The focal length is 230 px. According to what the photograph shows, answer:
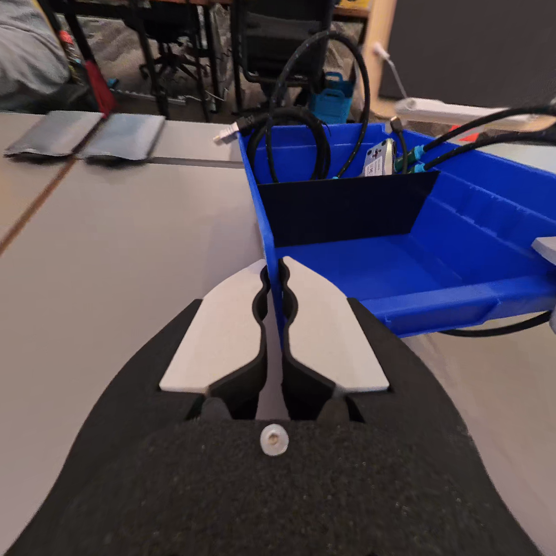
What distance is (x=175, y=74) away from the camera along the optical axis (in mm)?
2337

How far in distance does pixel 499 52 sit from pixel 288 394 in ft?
1.750

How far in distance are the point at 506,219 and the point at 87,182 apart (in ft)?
1.841

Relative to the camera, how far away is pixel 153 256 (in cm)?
31.9

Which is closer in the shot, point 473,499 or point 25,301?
point 473,499

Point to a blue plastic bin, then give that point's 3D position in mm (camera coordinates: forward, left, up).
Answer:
[391, 271], at (238, -116, 7)

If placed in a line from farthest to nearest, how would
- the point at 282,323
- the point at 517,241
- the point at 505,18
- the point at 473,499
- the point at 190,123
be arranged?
the point at 190,123 → the point at 505,18 → the point at 517,241 → the point at 282,323 → the point at 473,499

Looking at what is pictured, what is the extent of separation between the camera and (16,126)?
0.498 meters

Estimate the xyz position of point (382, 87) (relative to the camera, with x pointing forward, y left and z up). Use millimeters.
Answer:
(341, -152, 278)

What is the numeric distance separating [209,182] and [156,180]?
92mm

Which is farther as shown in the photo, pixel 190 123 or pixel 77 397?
pixel 190 123

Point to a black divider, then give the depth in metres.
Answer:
[345, 210], 0.246 metres

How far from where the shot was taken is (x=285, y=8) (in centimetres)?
121.1

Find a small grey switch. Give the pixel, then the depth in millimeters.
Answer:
[379,159], 287 millimeters

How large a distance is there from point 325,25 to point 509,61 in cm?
142.2

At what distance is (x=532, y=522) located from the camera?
19.2 cm

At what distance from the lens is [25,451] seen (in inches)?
7.76

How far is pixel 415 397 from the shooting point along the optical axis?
0.061m

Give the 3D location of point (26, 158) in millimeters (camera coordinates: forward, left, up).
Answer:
(436, 470, 223)

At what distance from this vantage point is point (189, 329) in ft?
0.264
